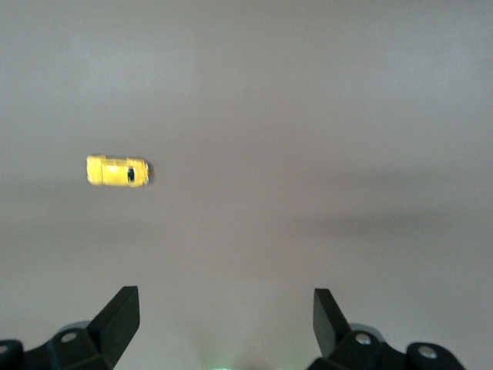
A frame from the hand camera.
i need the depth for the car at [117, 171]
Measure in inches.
The depth is 19.6 inches.
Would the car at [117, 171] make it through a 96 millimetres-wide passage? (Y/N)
Y
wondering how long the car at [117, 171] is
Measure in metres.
It's 0.105 metres long.
